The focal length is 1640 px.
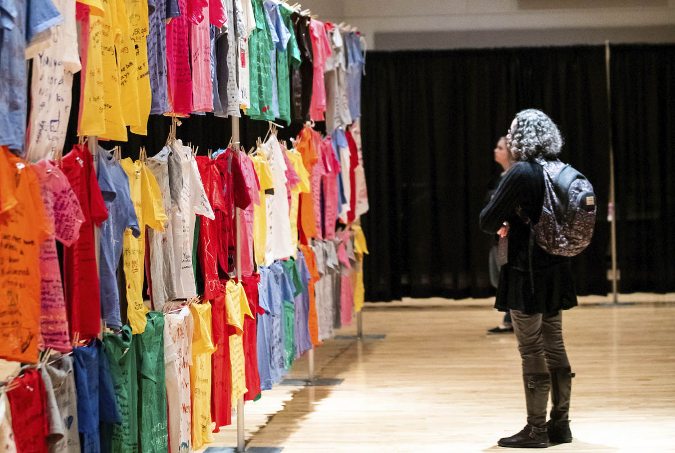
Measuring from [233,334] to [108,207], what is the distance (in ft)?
7.36

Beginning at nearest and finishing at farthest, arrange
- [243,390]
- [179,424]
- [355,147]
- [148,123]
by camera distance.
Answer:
[179,424], [243,390], [355,147], [148,123]

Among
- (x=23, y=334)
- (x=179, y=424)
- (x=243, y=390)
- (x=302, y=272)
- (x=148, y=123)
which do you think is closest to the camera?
(x=23, y=334)

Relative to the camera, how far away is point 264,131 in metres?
14.2

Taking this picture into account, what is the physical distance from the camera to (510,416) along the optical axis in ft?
28.6

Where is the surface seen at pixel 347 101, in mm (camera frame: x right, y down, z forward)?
(76, -911, 11969)

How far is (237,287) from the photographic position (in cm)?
737

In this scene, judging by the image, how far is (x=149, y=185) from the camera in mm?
5750

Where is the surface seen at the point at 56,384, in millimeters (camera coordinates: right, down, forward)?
(-761, 427, 4453)

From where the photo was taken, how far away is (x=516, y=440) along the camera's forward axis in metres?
7.54

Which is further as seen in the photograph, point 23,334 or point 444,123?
point 444,123

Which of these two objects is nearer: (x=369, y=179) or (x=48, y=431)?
(x=48, y=431)

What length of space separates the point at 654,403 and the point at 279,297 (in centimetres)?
219

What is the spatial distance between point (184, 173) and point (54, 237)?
1.92 meters

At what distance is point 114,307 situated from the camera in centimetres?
504

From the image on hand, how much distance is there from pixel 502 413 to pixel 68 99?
4.77 metres

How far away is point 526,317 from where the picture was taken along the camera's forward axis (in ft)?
23.7

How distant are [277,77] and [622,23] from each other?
27.8 feet

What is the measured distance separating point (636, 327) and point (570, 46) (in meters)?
3.68

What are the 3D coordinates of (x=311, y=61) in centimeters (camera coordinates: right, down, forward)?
(-15, -99, 986)

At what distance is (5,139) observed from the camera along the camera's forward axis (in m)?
4.00

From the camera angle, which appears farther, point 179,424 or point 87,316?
point 179,424

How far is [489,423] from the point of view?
8469 mm
